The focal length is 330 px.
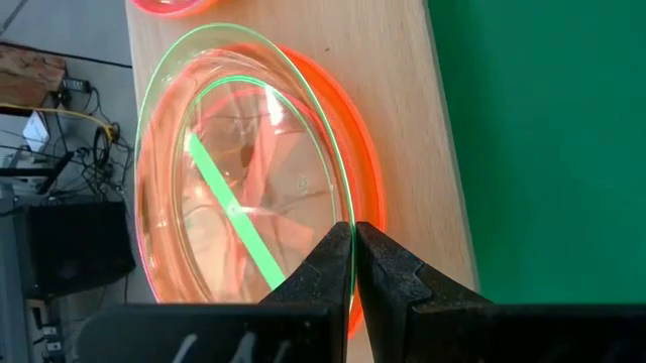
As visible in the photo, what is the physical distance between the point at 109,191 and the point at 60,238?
1.530ft

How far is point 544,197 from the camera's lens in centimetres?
22.2

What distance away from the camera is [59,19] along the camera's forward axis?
8.106 feet

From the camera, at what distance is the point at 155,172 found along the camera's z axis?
17.9 centimetres

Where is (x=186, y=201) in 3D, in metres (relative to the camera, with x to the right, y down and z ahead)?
(-0.074, 0.009, 0.172)

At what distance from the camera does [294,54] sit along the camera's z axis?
0.14m

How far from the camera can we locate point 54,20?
2512 mm

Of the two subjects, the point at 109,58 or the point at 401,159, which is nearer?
the point at 401,159

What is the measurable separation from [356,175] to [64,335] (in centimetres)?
272.1

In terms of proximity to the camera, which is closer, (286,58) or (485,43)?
(286,58)

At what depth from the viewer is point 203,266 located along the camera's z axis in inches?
6.66

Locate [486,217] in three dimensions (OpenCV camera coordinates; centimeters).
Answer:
(11.9, 2.4, 24.2)

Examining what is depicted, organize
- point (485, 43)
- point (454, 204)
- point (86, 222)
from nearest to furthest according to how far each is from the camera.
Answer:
point (454, 204)
point (485, 43)
point (86, 222)

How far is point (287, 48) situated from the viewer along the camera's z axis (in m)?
0.14

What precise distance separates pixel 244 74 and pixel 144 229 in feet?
0.36

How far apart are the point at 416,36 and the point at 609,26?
0.569 ft

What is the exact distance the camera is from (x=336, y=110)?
0.433 feet

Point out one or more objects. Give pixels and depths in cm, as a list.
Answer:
- green-rimmed translucent plate [242,202]: 15.4 cm
